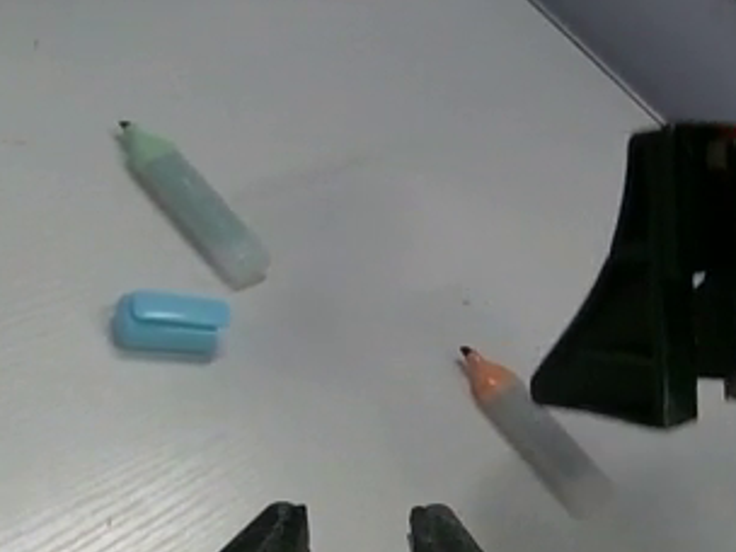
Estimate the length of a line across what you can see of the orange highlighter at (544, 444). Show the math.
Actual size ≈ 10.0 cm
Opposite edges: (461, 352), (600, 507)
Size in the image = √((600 − 461)² + (507 − 352)²) = 208 px
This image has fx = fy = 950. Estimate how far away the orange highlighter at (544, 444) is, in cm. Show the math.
Depth = focal length × actual size ÷ size in the image = 950 × 10.0 ÷ 208 = 45.7 cm
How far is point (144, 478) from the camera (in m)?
0.359
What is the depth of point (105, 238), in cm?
41.8
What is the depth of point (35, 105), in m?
0.447
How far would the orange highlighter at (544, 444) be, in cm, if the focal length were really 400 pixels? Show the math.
Depth = focal length × actual size ÷ size in the image = 400 × 10.0 ÷ 208 = 19.2 cm
